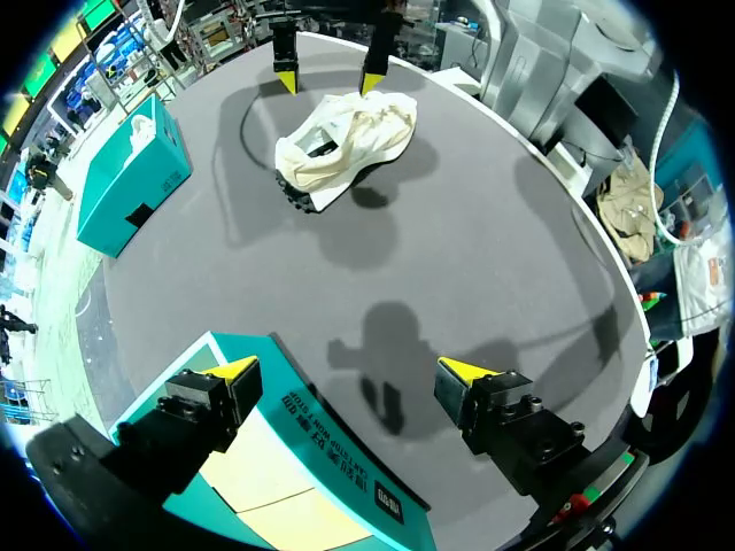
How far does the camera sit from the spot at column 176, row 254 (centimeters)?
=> 35.4 centimeters
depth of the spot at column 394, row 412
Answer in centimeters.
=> 27.9 centimeters
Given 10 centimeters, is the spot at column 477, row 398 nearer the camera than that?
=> Yes
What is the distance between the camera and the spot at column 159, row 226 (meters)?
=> 0.374 meters
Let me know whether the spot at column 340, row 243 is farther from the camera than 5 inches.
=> Yes
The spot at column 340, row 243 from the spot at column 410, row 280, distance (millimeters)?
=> 110 millimeters
